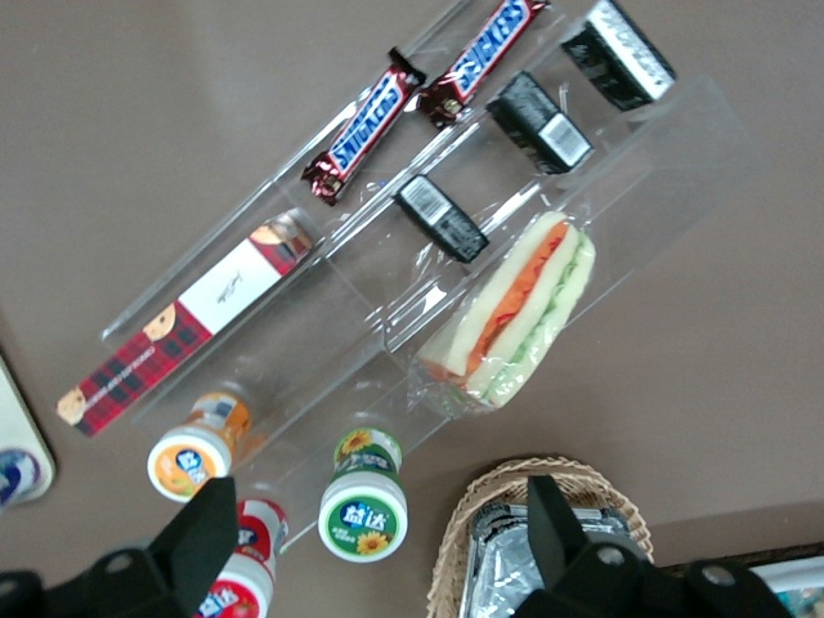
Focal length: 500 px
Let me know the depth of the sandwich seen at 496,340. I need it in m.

Approximately 0.277 meters.

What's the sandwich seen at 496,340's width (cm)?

Approximately 5.1 centimeters.

